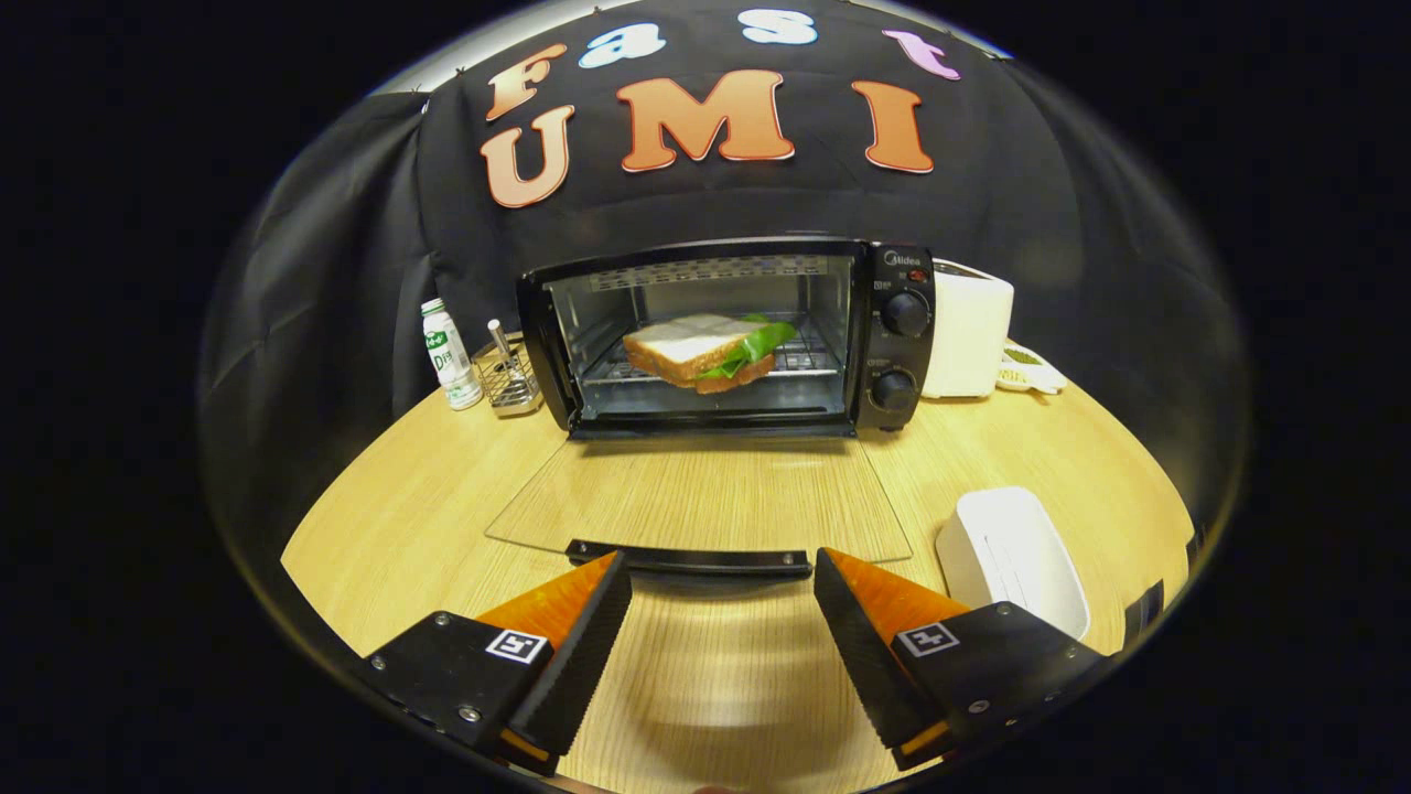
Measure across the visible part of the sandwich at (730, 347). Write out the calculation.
Real size ~ 13.8 cm
Endpoints: (639, 369), (796, 332)
Size in the image = sqrt((796 - 639)**2 + (369 - 332)**2) = 161 px
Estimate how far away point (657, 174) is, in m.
0.549
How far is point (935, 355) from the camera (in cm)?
32.3
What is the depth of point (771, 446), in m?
0.326
